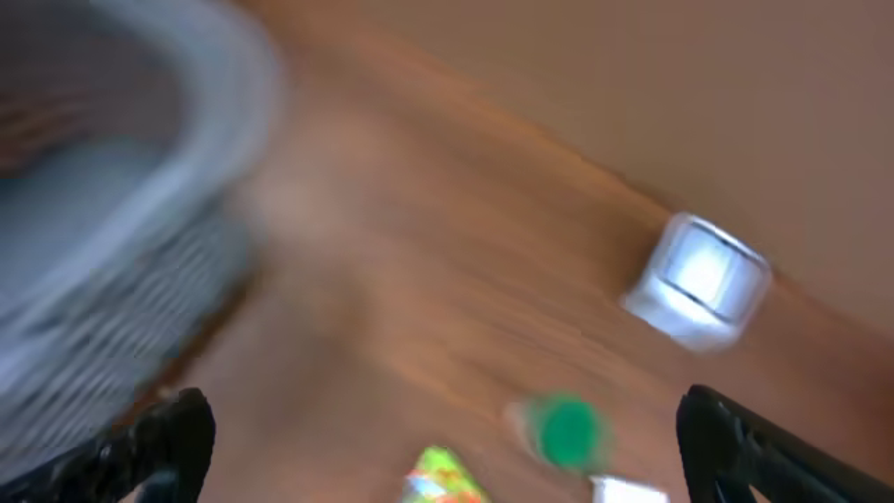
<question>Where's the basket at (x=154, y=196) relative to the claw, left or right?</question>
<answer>left</answer>
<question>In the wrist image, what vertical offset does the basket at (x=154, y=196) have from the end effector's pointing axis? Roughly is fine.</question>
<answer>up: 3 mm</answer>
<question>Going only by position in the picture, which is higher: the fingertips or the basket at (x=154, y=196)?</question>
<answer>the basket at (x=154, y=196)</answer>
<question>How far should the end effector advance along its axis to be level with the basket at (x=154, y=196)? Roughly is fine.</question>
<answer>128 mm</answer>
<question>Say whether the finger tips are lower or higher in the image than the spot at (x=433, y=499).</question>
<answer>higher</answer>
